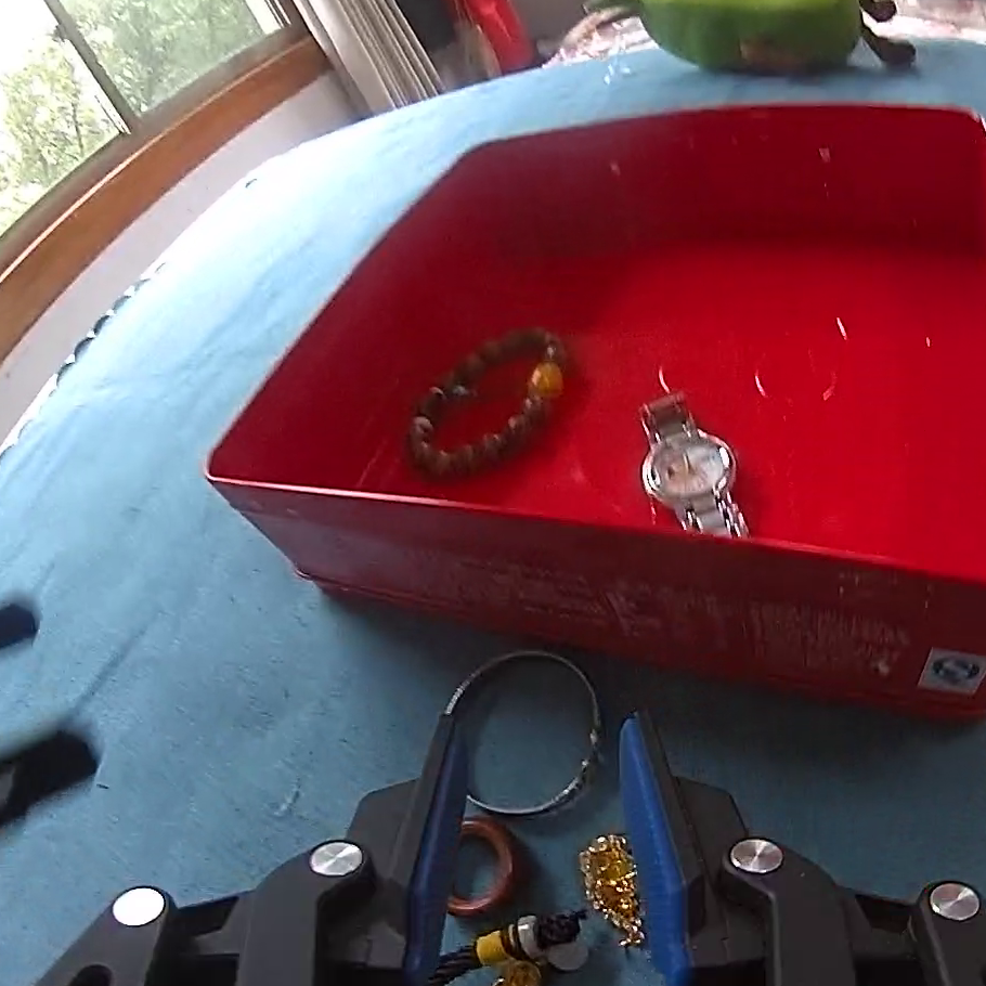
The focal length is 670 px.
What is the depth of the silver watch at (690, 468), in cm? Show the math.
Actual size: about 3.1 cm
Edges: (642, 477), (735, 460)
Size in pixels = sqrt((735 - 642)^2 + (477 - 460)^2) = 95 px
Depth = focal length * actual size / size in pixels = 670 * 3.1 / 95 = 21.9 cm
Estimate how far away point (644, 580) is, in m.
0.144
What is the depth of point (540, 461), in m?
0.245
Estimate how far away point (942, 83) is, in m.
0.326
